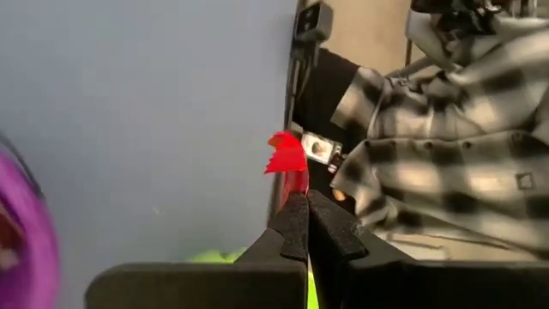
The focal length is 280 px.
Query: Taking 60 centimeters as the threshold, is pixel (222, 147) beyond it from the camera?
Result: no
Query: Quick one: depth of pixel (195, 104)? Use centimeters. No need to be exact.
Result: 31 centimeters
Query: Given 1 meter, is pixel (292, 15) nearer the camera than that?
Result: yes
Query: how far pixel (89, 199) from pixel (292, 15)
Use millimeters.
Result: 344 millimeters
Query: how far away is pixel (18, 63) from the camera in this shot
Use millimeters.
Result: 222 millimeters
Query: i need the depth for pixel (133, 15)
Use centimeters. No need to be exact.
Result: 27 centimeters
